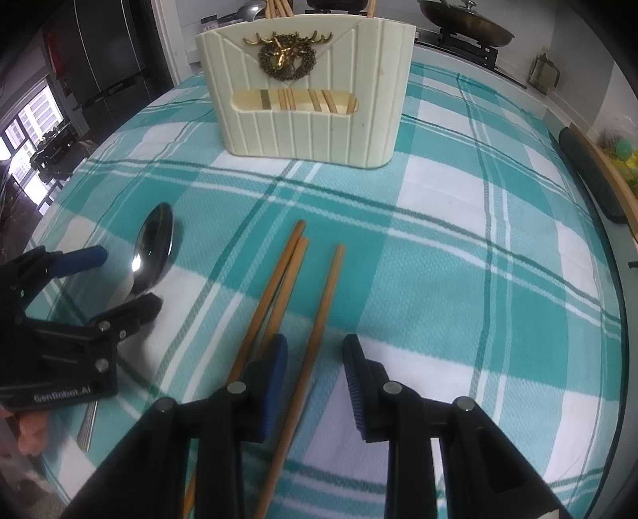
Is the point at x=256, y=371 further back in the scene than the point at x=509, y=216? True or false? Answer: false
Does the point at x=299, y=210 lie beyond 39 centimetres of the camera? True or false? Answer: false
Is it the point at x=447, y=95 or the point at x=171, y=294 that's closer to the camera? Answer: the point at x=171, y=294
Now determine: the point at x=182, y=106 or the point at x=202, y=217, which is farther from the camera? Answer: the point at x=182, y=106
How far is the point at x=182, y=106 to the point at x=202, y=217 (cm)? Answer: ~30 centimetres
